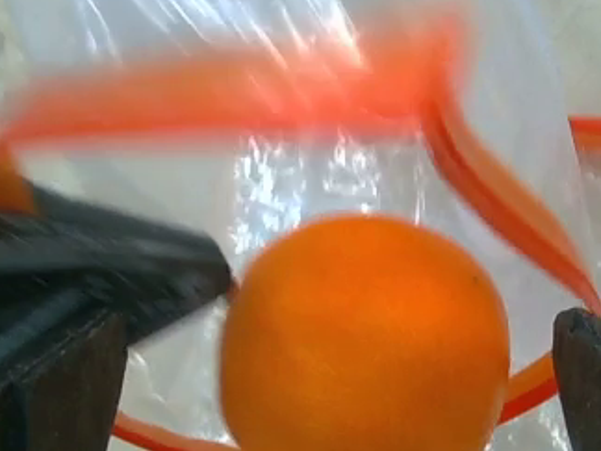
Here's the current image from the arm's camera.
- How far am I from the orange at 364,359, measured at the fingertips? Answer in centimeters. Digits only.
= 0.9
